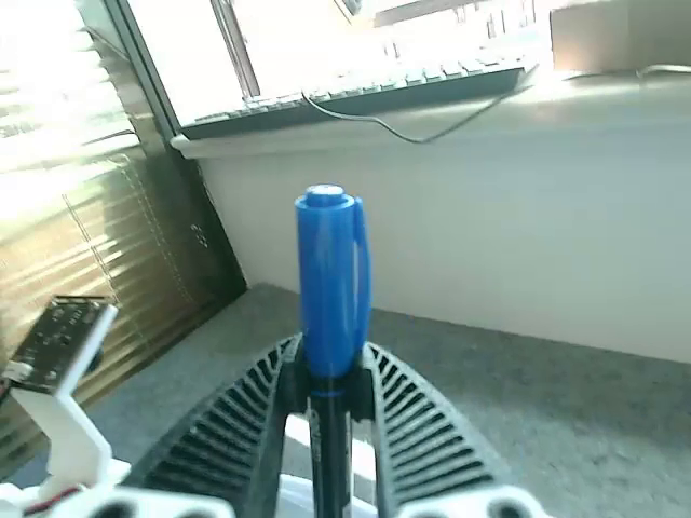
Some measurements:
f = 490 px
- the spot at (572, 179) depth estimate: 17.2 in
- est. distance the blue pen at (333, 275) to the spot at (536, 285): 18.0 in
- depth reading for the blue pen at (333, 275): 4.2 in
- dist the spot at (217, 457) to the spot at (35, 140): 27.2 in
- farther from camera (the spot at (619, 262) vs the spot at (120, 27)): the spot at (120, 27)
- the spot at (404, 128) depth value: 18.1 in
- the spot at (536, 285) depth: 20.4 in
